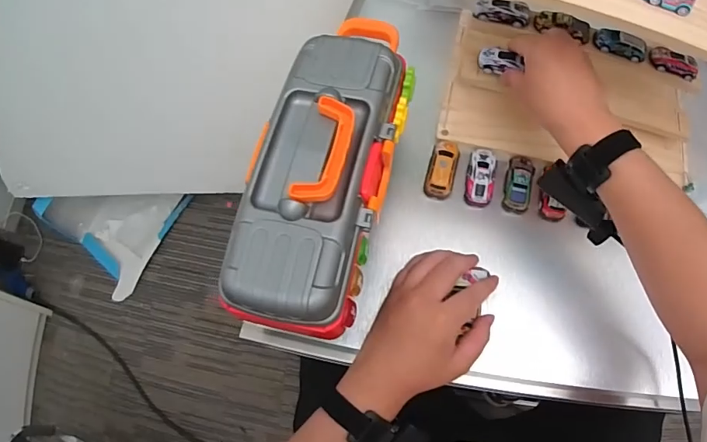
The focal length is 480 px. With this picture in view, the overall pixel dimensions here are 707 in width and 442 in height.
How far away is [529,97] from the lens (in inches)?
15.61

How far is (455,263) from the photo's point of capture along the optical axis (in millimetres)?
444

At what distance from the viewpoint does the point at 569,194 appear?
405mm

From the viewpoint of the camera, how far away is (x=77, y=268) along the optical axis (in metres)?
1.25

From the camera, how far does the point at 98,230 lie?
1272 millimetres

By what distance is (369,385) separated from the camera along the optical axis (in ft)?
1.32

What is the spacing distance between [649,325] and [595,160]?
23.1 cm

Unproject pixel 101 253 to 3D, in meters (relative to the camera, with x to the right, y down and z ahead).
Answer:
(-0.747, 0.078, 1.254)

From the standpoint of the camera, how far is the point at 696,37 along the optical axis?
28.6 cm

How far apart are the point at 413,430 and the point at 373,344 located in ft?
0.31

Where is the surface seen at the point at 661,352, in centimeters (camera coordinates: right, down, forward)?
(33.4, 14.6, 43.2)

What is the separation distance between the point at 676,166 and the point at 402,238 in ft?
1.18

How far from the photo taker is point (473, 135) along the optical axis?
53.6 cm

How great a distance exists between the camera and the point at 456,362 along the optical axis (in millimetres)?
406

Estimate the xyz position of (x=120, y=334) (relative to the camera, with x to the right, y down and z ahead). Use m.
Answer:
(-0.682, 0.301, 1.225)
